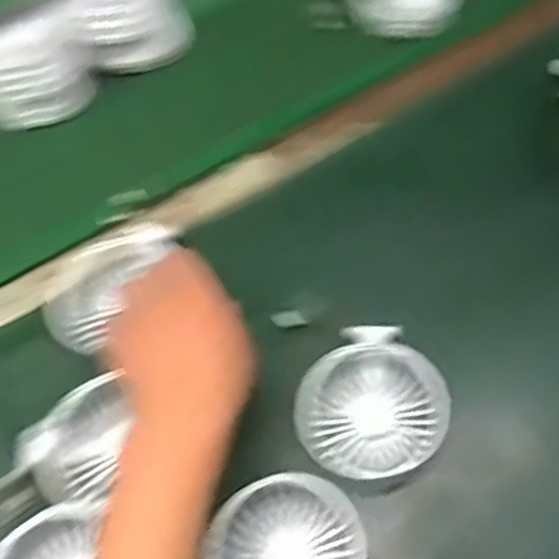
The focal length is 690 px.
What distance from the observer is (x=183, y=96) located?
0.74 m

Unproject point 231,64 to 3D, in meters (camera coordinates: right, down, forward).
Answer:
(-0.050, -0.225, 0.715)

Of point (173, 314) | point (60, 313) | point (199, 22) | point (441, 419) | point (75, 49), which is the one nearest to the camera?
point (173, 314)

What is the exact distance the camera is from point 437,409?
0.47 meters

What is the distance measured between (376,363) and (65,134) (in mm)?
468

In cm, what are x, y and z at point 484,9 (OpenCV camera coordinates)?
(22.6, -29.8, 72.6)

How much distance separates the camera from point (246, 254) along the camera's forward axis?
0.58m

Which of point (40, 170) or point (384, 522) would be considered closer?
point (384, 522)

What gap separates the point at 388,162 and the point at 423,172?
4.5 centimetres

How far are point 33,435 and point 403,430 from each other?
248 mm

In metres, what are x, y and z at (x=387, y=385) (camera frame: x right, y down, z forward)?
(0.077, 0.075, 0.486)

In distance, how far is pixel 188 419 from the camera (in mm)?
384

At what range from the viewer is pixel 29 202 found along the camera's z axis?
792 millimetres

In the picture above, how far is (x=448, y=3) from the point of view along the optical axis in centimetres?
64.9

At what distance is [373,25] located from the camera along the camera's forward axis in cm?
65.4

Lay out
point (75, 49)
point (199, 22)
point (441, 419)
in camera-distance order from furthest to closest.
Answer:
point (199, 22) > point (75, 49) > point (441, 419)

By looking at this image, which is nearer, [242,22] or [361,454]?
[361,454]

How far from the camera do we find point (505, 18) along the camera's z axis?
27.82 inches

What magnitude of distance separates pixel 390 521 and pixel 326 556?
4.6cm

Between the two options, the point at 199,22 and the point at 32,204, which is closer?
the point at 199,22

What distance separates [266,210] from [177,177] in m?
0.25

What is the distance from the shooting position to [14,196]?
786 mm
